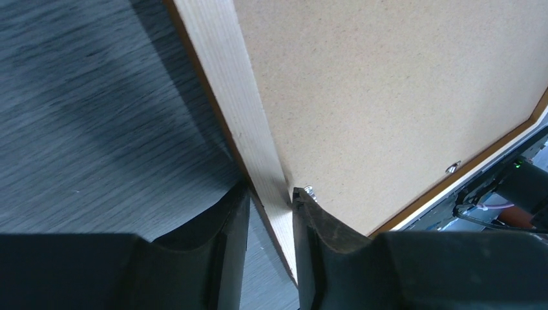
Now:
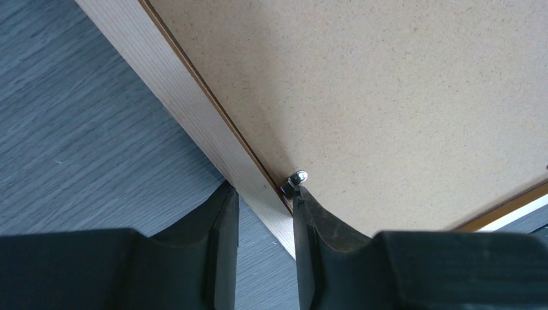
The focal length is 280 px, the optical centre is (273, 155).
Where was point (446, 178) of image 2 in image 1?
[396, 183]
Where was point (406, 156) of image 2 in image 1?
[378, 168]
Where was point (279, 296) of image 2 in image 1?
[252, 294]
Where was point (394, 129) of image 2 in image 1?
[377, 149]
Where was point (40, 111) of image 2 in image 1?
[71, 136]
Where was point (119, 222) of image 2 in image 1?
hidden
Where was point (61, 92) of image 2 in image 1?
[102, 116]
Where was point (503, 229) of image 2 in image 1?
[410, 215]
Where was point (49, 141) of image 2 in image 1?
[71, 169]
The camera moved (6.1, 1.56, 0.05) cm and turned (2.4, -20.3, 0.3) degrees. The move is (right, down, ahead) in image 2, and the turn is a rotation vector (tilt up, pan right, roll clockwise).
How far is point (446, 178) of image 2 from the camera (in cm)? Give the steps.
Same point in image 1: (396, 183)
Lens distortion: small
Corrected for the turn = (396, 183) rotated by (-2.4, 20.3, -0.3) degrees = (545, 203)
Parallax in x = 545 - 446 = 99 px
Pixels from centre = 545 - 273 = 272 px
Depth = (focal length · move right - pixels from centre · move ahead) / parallax = (280 · 6.1 - 272 · 0.05) / 99 = (1708 - 13.6) / 99 = 1694.4 / 99 = 17.1 cm
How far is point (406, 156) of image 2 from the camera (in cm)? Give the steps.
Same point in image 1: (378, 168)
Lens distortion: small
Corrected for the turn = (378, 168) rotated by (-2.4, 20.3, -0.3) degrees = (516, 183)
Parallax in x = 516 - 406 = 110 px
Pixels from centre = 516 - 273 = 243 px
Depth = (focal length · move right - pixels from centre · move ahead) / parallax = (280 · 6.1 - 243 · 0.05) / 110 = (1708 - 12.15) / 110 = 1695.85 / 110 = 15.4 cm
